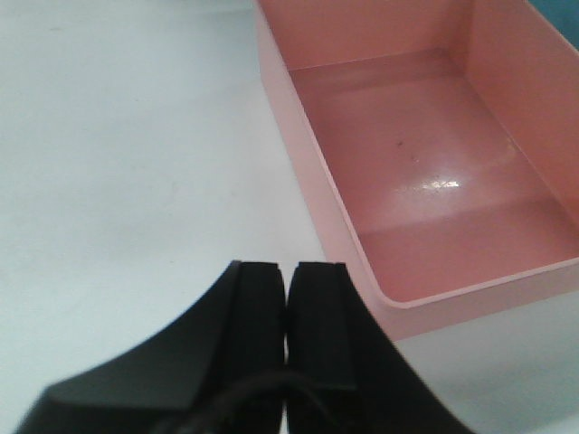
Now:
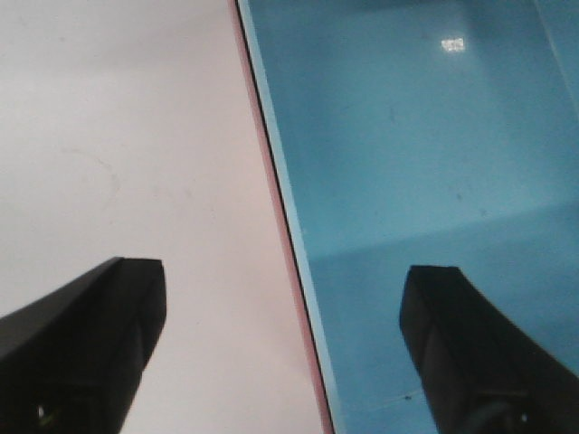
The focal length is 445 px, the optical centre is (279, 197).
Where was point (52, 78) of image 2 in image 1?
[128, 117]
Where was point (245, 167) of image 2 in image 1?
[271, 166]
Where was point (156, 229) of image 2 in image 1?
[203, 208]
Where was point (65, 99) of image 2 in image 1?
[137, 128]
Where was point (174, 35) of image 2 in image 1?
[216, 91]
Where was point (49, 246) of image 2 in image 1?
[119, 221]
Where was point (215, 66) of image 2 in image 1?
[246, 107]
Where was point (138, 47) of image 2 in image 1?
[191, 98]
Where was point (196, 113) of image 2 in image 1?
[233, 135]
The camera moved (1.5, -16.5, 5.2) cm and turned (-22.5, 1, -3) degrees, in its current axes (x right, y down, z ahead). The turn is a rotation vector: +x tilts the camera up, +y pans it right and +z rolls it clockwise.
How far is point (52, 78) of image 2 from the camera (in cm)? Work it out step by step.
In image 1: (128, 117)
Lens distortion: small
Corrected for the turn = (128, 117) rotated by (22.5, -1, 3) degrees = (102, -100)
Disparity in y = -100 - 78 = -178 px
Pixels from centre = -100 - 197 = -297 px
Depth = (focal length * move down - pixels from centre * move ahead) / disparity = (445 * (-16.5) - (-297) * 5.2) / (-178) = (-7342.5 - (-1544.4)) / (-178) = -5798.1 / (-178) = 32.6 cm
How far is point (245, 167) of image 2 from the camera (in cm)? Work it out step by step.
In image 1: (271, 166)
Lens distortion: small
Corrected for the turn = (271, 166) rotated by (22.5, -1, 3) degrees = (269, -25)
Disparity in y = -25 - 167 = -192 px
Pixels from centre = -25 - 197 = -222 px
Depth = (focal length * move down - pixels from centre * move ahead) / disparity = (445 * (-16.5) - (-222) * 5.2) / (-192) = (-7342.5 - (-1154.4)) / (-192) = -6188.1 / (-192) = 32.2 cm
